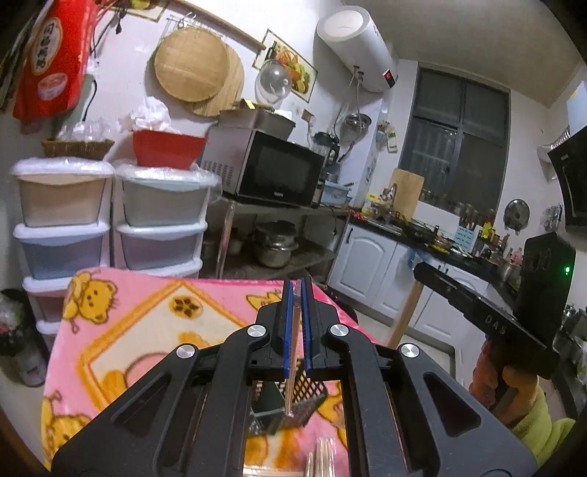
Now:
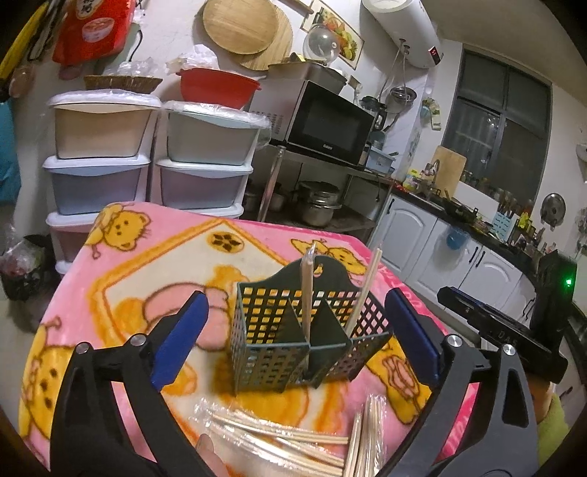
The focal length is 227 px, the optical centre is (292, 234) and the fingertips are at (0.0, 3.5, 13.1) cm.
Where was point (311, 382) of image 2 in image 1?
[268, 431]
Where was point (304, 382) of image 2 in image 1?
[262, 432]
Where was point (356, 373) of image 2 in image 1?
[307, 420]
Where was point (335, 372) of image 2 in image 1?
[288, 422]
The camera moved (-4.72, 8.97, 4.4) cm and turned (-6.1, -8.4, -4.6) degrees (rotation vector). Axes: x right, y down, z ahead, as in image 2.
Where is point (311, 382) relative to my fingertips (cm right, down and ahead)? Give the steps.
Match in image 1: (268, 431)
Lens distortion: too large to triangulate
Estimated depth ~ 24.6 cm
Right of the camera ~ 2.4 cm
Down from the camera ~ 19.1 cm
Offset = (right, down, depth) - fingertips = (2.4, 19.1, 24.6) - (0.0, 3.5, 13.1) = (2.4, 15.6, 11.5) cm
Between the fingers? no
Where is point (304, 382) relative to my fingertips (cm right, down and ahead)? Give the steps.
Match in image 1: (262, 432)
Lens distortion: too large to triangulate
Estimated depth ~ 24.1 cm
Right of the camera ~ 1.5 cm
Down from the camera ~ 18.7 cm
Offset = (right, down, depth) - fingertips = (1.5, 18.7, 24.1) - (0.0, 3.5, 13.1) = (1.5, 15.2, 11.0) cm
Between the fingers? no
